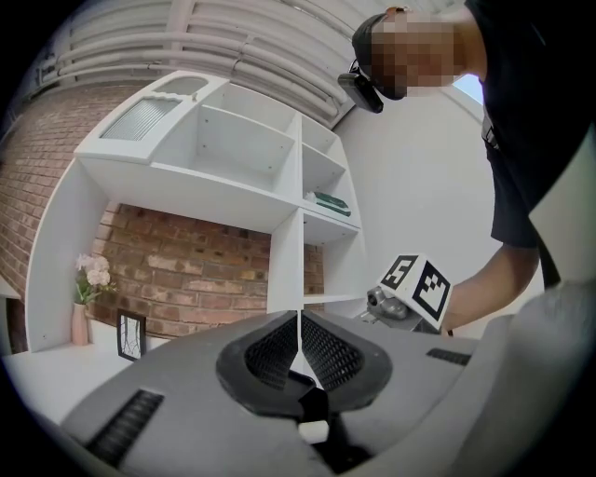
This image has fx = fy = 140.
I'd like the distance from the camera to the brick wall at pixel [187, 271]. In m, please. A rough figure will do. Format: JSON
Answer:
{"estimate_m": 0.40}
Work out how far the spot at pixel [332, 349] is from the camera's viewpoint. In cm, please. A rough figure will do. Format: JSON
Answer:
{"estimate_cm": 7}
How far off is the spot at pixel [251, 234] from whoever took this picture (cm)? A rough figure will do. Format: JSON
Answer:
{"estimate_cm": 57}
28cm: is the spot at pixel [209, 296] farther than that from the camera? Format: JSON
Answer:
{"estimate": true}
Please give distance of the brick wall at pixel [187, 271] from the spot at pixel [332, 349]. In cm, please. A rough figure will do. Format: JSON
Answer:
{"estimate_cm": 52}
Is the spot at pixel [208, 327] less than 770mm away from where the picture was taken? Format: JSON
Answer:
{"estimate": true}
